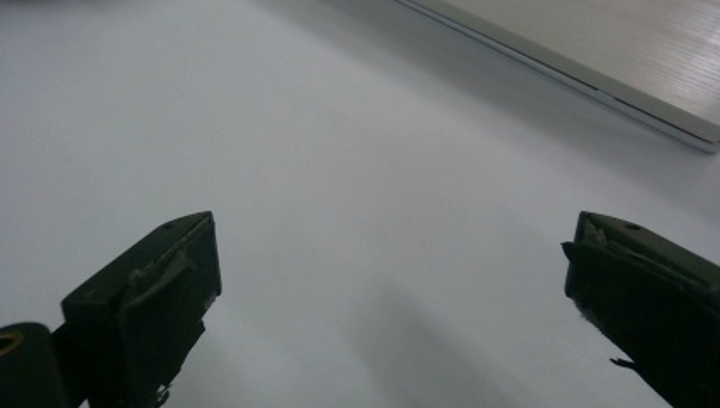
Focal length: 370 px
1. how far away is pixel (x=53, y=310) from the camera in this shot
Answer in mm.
The z-distance from the camera to pixel (x=53, y=310) is 153 millimetres.
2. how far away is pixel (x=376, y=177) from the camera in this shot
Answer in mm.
The z-distance from the camera to pixel (x=376, y=177) is 187 millimetres.
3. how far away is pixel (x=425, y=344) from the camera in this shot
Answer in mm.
The z-distance from the camera to pixel (x=425, y=344) is 143 millimetres.
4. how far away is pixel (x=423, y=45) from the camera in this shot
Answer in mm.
The z-distance from the camera to pixel (x=423, y=45) is 247 millimetres.
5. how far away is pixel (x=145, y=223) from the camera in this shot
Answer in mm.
The z-distance from the camera to pixel (x=145, y=223) is 175 millimetres.
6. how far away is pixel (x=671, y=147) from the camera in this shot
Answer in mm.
The z-distance from the camera to pixel (x=671, y=147) is 194 millimetres.
